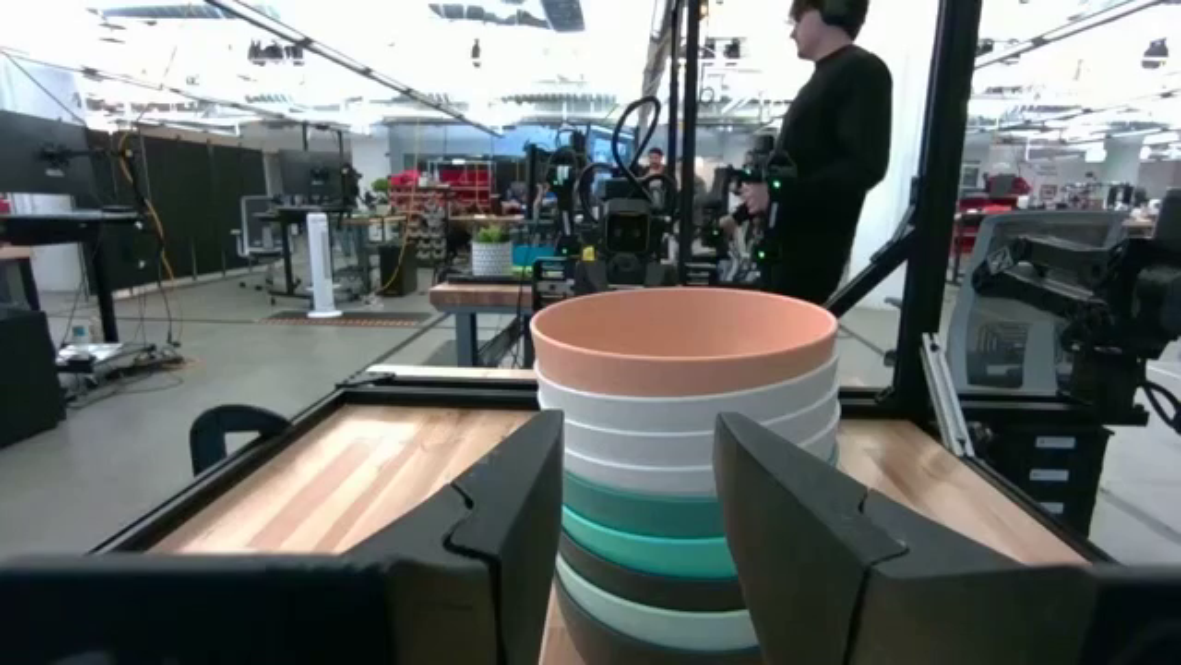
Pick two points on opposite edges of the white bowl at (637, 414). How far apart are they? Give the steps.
Physical size ≈ 12.6 cm
Opposite edges: (542, 401), (830, 391)
Size in the image = √((830 − 542)² + (401 − 391)²) = 288 px
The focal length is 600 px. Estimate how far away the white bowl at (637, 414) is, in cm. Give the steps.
Distance from the camera = focal length × physical size ÷ size in the image = 600 × 12.6 ÷ 288 = 26.2 cm
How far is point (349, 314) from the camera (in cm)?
548.3
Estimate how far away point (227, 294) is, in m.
5.826
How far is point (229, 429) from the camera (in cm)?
62.7
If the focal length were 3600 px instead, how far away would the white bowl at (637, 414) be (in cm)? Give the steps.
Distance from the camera = focal length × physical size ÷ size in the image = 3600 × 12.6 ÷ 288 = 157.5 cm
